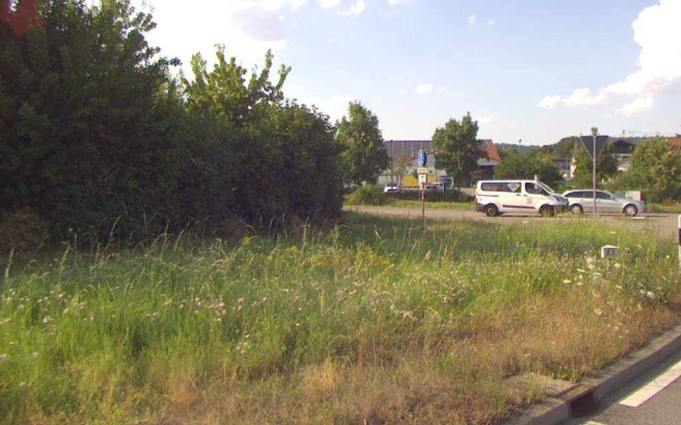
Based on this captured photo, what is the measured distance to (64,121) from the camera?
12906mm

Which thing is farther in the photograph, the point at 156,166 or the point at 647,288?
the point at 156,166

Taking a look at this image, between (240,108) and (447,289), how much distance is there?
1468cm

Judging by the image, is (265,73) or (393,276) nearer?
(393,276)

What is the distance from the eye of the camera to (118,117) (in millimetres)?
13327

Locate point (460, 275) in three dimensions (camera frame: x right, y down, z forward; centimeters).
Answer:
(139, 70, 795)

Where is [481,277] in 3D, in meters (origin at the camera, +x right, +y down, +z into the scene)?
(1.60, 0.71, 7.83)

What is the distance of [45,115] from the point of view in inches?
469

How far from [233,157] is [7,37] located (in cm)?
596

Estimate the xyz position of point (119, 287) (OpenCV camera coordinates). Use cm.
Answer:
(-188, 62, 570)

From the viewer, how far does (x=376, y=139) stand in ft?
216

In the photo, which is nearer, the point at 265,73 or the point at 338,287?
the point at 338,287

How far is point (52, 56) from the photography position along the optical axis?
48.0 ft

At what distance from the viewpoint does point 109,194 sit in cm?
1401

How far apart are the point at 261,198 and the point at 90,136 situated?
5.55m

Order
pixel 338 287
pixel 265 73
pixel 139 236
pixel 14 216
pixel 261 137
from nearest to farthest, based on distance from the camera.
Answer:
pixel 338 287
pixel 14 216
pixel 139 236
pixel 261 137
pixel 265 73

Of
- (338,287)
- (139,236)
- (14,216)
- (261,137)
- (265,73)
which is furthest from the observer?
(265,73)

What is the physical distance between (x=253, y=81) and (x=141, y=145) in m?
7.02

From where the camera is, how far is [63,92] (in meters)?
13.0

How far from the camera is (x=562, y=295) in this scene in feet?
27.1

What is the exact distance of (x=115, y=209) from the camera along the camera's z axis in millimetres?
13781

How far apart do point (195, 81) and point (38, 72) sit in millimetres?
7145

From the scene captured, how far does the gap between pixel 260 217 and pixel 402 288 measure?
1172 centimetres
